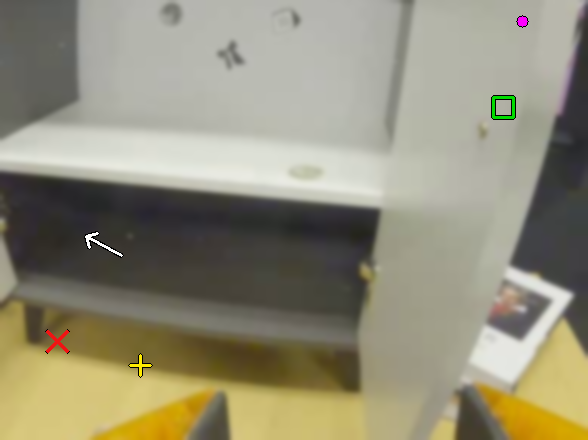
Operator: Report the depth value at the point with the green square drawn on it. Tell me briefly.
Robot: Roughly 18.5 cm from the viewpoint.
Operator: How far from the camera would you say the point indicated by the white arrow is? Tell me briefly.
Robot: Somewhere near 75.5 cm.
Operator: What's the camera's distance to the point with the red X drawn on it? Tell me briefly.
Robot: Approximately 69.3 cm.
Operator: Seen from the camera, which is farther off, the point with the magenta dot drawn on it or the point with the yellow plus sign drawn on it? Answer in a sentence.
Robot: The point with the yellow plus sign drawn on it is the farther one.
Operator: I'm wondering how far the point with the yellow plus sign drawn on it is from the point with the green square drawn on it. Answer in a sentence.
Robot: It comes to 65.1 cm.
